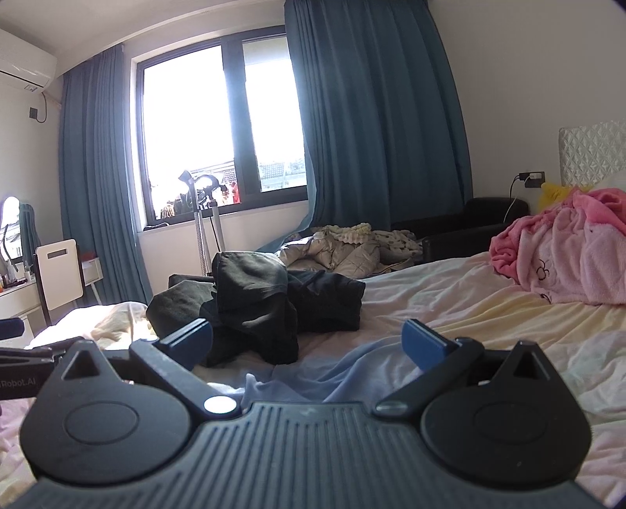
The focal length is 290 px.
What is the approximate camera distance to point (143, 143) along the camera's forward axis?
1879mm

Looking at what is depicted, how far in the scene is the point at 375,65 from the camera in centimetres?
165.8

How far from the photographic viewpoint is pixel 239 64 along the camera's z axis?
181.3 centimetres

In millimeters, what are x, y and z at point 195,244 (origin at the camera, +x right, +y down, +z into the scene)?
(-741, -54, 1859)

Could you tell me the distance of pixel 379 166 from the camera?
1.756 metres

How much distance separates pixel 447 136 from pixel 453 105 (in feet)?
0.824

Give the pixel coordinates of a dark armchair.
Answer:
[470,223]

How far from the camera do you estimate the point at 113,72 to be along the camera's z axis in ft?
5.113

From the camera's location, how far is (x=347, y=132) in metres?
1.719

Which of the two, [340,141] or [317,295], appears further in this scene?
[340,141]

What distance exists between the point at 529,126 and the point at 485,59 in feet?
1.795

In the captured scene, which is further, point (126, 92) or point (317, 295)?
point (126, 92)

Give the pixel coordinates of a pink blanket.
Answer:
(567, 259)

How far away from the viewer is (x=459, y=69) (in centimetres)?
156.4

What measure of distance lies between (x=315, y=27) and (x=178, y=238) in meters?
1.750

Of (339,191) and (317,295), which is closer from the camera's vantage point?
(317,295)

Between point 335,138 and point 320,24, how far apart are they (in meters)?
0.897

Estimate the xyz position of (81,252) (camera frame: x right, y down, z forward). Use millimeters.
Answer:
(-1708, -5, 1741)

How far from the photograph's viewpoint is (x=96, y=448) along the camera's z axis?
1.35 inches
